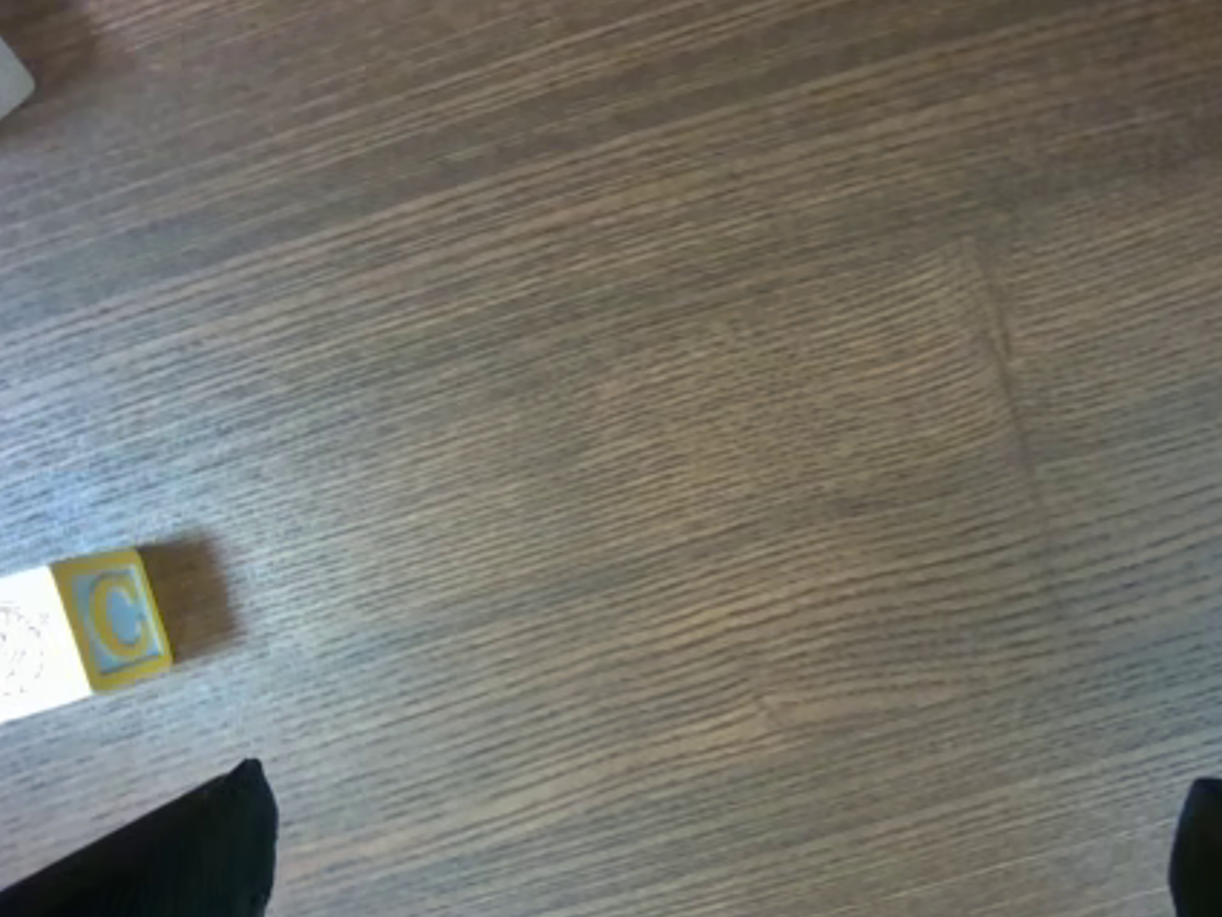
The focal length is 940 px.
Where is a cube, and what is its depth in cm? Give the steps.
Location: (47, 636)
Edge pixels: (26, 573), (66, 702)
Apparent size = √((66 − 26)² + (702 − 573)²) = 135 px
Real size ≈ 2.8 cm
Distance = focal length × real size ÷ apparent size = 940 × 2.8 ÷ 135 = 19.5 cm
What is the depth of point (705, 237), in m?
0.220
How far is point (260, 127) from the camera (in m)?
0.220
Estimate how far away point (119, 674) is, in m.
0.204
